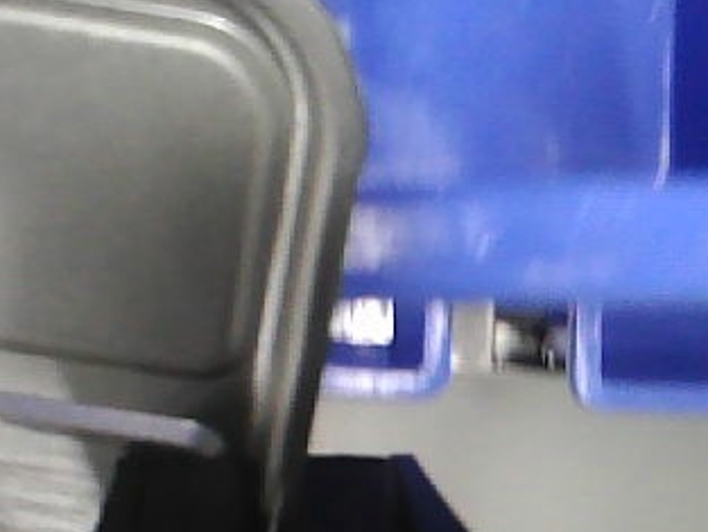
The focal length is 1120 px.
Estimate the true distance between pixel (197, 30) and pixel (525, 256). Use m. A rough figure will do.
0.06 meters
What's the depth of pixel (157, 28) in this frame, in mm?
107 millimeters
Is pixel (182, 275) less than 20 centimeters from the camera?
Yes
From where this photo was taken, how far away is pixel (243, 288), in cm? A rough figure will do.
11 centimeters
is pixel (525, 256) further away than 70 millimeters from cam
Yes
